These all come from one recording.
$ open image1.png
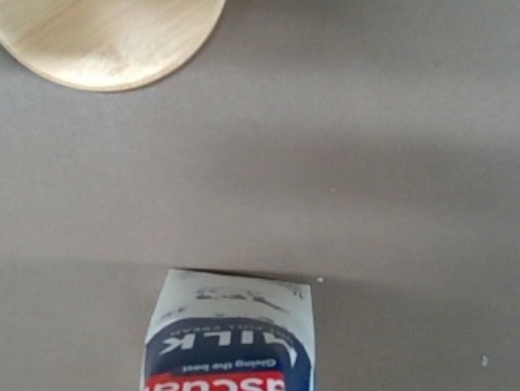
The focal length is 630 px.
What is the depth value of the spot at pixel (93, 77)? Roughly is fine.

31 cm

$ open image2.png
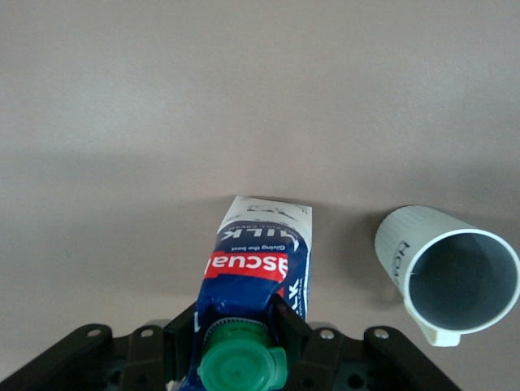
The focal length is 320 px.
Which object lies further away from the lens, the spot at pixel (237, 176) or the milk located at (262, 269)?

the spot at pixel (237, 176)

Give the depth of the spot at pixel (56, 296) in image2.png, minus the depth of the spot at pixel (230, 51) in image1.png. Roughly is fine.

5 cm

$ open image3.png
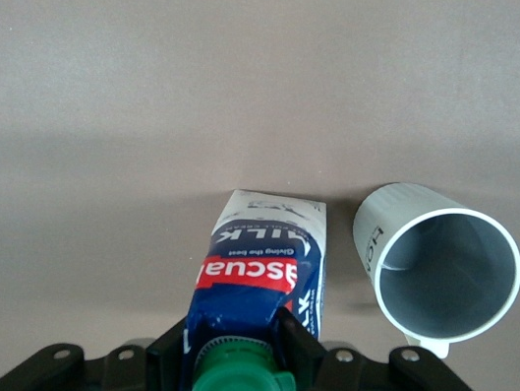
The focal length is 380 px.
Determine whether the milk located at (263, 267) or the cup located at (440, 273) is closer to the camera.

the milk

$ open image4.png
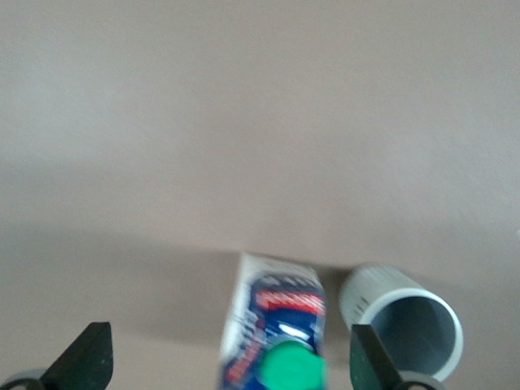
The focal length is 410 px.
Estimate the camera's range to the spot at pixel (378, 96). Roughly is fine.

41 cm

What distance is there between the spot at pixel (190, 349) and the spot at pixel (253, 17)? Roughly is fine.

35 cm

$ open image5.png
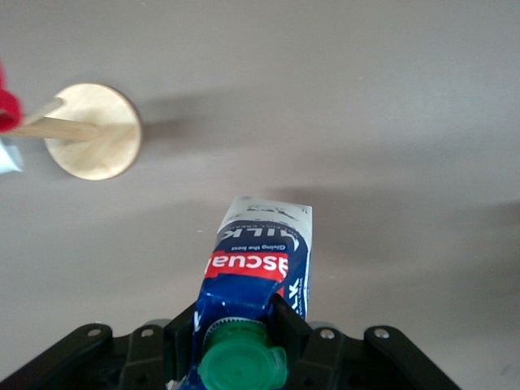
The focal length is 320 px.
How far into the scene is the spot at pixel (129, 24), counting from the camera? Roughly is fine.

40 cm

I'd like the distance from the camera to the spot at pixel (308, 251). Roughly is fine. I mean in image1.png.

33 cm

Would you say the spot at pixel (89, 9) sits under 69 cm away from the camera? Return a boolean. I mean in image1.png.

true

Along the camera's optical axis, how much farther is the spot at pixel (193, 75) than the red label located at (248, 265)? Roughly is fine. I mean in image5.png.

26 cm

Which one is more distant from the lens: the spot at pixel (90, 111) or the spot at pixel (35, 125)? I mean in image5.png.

the spot at pixel (90, 111)

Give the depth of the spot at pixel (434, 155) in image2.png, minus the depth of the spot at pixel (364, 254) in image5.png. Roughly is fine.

-14 cm

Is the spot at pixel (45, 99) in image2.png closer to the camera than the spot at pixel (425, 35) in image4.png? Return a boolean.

true

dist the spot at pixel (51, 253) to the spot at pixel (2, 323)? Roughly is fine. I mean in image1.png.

5 cm

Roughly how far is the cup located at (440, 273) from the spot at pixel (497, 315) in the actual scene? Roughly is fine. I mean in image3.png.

7 cm

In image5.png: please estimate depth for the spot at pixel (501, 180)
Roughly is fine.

43 cm

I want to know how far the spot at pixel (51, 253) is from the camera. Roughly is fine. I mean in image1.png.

33 cm

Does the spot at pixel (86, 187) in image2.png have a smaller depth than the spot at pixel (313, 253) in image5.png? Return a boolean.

true

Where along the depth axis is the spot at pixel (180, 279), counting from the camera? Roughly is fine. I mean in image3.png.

33 cm

